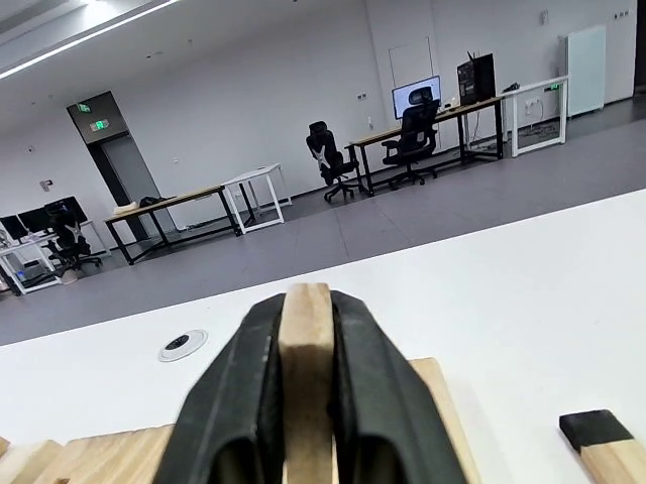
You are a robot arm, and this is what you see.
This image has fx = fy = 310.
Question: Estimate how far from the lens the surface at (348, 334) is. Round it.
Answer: approximately 7 cm

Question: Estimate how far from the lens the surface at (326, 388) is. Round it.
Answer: approximately 7 cm

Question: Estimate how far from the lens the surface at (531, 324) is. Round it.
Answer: approximately 23 cm

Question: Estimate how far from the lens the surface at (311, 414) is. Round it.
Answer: approximately 7 cm

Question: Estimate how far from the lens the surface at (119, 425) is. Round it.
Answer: approximately 25 cm

